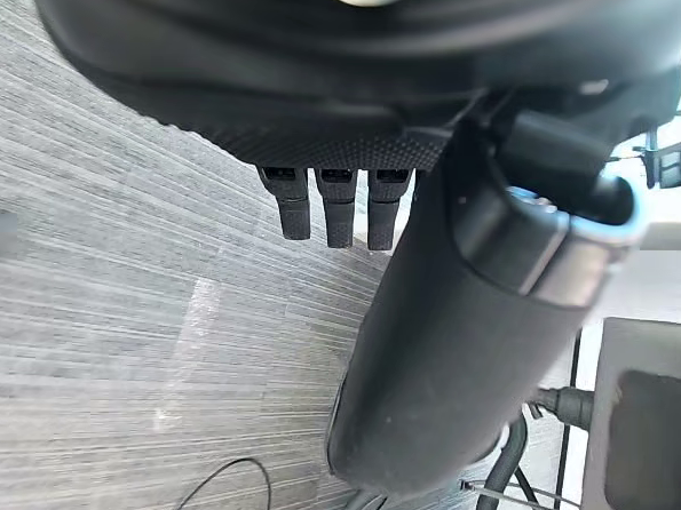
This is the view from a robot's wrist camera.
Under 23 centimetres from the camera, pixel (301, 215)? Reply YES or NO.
YES.
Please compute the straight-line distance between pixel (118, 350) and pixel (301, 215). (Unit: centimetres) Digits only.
61.6
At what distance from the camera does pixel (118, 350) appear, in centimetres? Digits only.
61.0
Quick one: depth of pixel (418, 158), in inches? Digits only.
2.8
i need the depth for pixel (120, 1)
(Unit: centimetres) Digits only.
4.1
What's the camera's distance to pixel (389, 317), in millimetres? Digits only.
61
